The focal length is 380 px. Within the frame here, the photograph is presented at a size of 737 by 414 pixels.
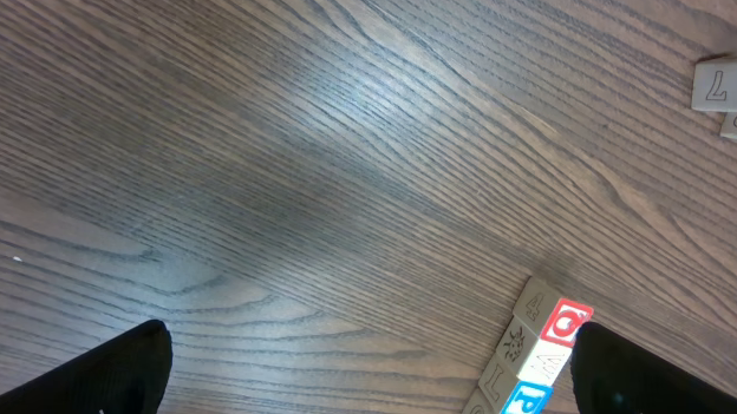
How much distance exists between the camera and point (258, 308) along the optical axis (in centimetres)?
22.4

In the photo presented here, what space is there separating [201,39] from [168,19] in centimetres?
1.6

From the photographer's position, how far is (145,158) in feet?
0.617

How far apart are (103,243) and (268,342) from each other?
10.6 centimetres

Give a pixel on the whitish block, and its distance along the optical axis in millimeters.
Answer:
(542, 362), 245 millimeters

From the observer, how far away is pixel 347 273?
0.230m

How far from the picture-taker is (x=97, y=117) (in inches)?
7.03

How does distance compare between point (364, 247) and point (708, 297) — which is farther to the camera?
point (708, 297)

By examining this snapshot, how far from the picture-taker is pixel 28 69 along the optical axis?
167 millimetres

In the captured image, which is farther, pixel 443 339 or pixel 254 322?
pixel 443 339

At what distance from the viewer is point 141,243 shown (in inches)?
7.85

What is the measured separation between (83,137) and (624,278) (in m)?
0.349

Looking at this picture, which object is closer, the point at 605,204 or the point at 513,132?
the point at 513,132

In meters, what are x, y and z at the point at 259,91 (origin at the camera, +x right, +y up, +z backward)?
(-0.054, 0.058, -0.191)

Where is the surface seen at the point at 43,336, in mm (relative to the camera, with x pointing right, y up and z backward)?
(-174, -70, -202)

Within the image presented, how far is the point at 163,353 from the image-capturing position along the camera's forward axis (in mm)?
85

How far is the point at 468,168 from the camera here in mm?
228

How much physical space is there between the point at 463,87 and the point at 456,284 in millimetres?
123
